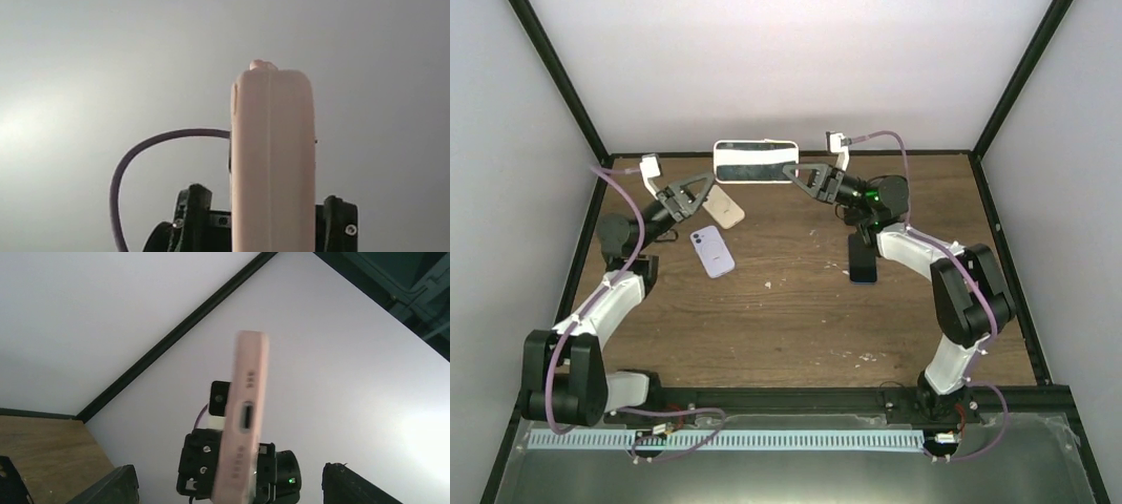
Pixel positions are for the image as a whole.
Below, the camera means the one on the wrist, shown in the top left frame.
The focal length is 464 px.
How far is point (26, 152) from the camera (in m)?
0.768
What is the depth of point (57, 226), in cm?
77.1
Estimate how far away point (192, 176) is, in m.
0.730
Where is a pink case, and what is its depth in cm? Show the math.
Position in the image: (273, 215)
Endpoints: (232, 243), (314, 243)
Size in pixels = 314 - 232 = 82 px
Real size ≈ 1.2 cm
Depth = focal length · real size / size in pixels = 464 · 1.2 / 82 = 6.8 cm
